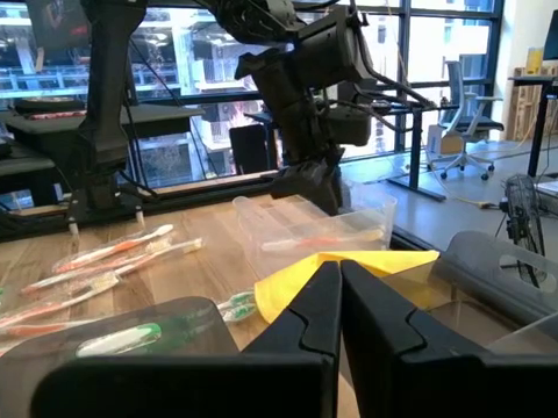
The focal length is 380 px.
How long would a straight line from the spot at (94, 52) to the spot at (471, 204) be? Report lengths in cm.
Looks like 315.6 cm.
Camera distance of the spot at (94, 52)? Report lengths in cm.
Depth: 56.6 cm.
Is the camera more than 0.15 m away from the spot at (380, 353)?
no
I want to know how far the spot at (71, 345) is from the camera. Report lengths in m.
Around 0.260 m.
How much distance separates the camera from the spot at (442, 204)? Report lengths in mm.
Close to 3129 mm.
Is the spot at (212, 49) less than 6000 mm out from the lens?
yes
